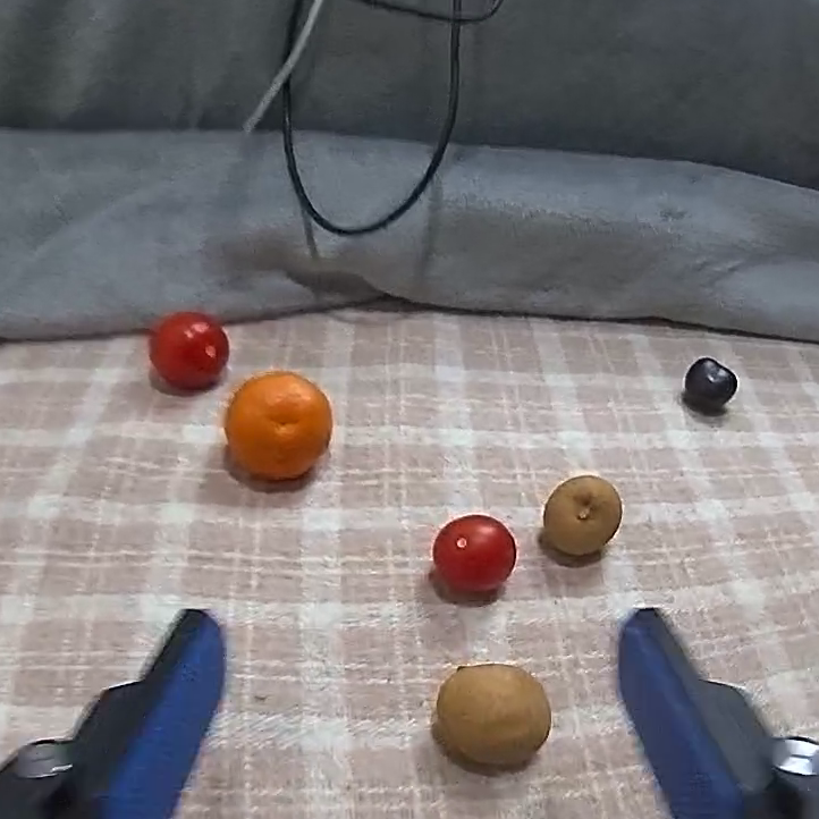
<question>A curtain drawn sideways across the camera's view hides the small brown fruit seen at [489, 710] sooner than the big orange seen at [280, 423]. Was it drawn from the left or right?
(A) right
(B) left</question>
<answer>(A)</answer>
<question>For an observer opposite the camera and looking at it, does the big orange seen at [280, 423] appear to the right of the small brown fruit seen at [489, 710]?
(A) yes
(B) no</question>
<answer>(A)</answer>
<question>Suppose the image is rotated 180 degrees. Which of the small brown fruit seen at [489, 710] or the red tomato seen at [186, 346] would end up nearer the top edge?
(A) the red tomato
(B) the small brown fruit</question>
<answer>(B)</answer>
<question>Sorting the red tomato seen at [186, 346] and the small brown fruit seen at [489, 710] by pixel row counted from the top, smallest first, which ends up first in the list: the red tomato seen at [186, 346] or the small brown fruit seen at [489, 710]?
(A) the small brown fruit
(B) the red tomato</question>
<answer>(B)</answer>
